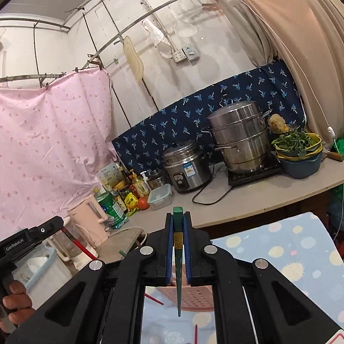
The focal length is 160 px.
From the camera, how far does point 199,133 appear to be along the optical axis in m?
1.080

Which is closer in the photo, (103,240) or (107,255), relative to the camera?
(107,255)

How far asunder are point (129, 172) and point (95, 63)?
1020 millimetres

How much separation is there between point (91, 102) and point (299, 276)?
1489 mm

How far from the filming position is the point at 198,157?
897mm

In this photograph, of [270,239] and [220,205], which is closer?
[270,239]

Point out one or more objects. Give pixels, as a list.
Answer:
- green chopstick (179, 263)
- red chopstick (78, 245)

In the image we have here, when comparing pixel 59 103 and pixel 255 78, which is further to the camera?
pixel 59 103

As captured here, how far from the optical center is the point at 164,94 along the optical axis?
114.7 centimetres

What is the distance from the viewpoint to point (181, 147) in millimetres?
905

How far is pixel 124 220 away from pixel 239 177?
27.38 inches

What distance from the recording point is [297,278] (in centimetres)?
24.1

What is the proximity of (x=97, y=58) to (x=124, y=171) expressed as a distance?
1.080 metres

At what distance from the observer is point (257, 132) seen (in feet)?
2.101

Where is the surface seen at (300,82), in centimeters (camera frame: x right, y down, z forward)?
(73.0, -52.8, 62.2)

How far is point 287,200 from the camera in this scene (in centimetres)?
48.5

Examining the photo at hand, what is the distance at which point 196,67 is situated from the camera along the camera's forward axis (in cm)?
100.2

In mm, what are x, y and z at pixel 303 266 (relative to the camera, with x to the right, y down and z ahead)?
(329, 236, 257)
